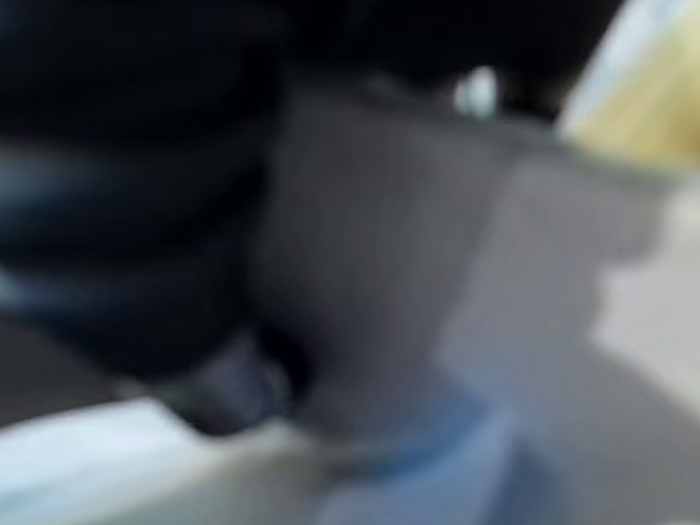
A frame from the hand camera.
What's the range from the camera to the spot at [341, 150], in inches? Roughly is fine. It's 4in away.
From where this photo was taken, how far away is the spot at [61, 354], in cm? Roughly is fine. I'd say 8cm.
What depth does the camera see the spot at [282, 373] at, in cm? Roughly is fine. Its depth is about 11cm.
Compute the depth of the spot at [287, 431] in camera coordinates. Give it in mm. I'd say 114mm.
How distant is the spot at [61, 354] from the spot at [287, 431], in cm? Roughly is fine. Just about 5cm.
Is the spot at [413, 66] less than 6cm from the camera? no
